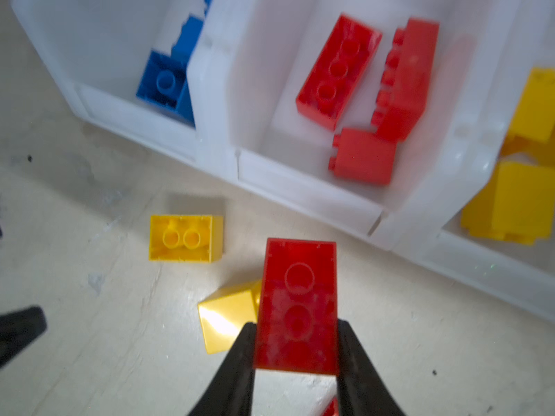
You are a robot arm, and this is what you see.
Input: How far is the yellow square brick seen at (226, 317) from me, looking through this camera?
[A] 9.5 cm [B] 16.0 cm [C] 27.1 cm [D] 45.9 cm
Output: B
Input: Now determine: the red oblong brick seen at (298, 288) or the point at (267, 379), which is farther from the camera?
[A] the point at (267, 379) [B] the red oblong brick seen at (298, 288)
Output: A
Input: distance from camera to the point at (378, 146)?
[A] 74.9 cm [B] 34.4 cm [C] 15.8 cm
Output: C
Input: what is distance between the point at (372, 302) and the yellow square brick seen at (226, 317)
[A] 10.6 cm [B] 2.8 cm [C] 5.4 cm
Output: A
